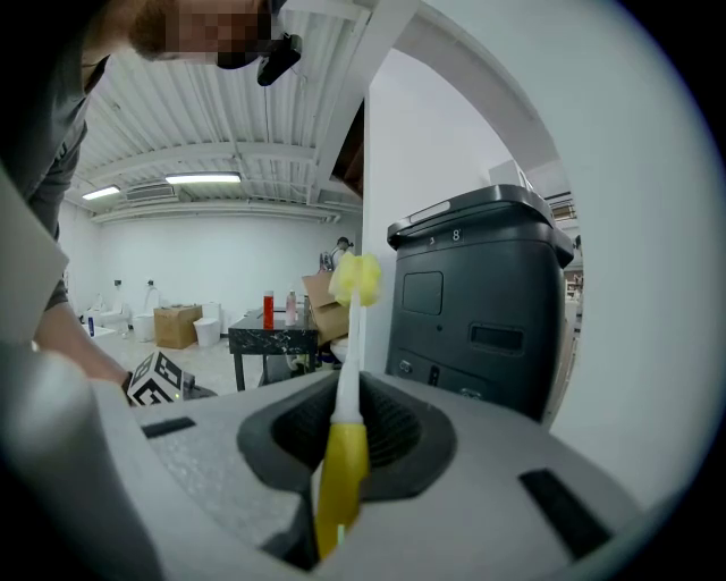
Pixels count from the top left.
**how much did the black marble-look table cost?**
Can't tell, the photo doesn't show a price for it.

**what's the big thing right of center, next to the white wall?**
It's a large dark plastic bin with a lid.

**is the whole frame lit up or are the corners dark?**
The corners are black, since the fisheye view doesn't fill the frame.

**how far away is the brush near [354, 278] from the camera in this shot**
16.7cm

